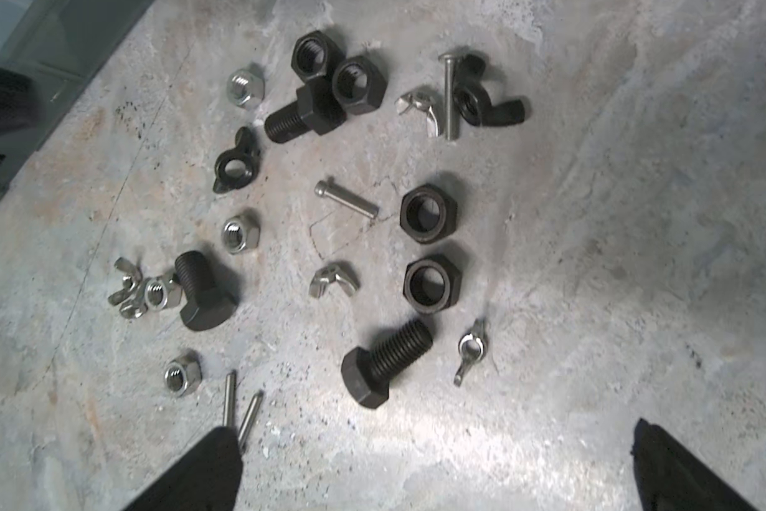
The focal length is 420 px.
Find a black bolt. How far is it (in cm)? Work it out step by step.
Location: (372, 367)
Endpoints: (350, 393), (422, 322)
Size in pixels = sqrt((422 - 350)^2 + (393 - 322)^2) = 101 px
True size: about 4.3 cm
Depth = focal length * true size / size in pixels = 420 * 4.3 / 101 = 17.9 cm
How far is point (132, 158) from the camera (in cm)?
27.8
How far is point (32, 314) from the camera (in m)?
0.310
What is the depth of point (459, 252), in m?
0.196
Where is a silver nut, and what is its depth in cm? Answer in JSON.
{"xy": [238, 235], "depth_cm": 23.9}
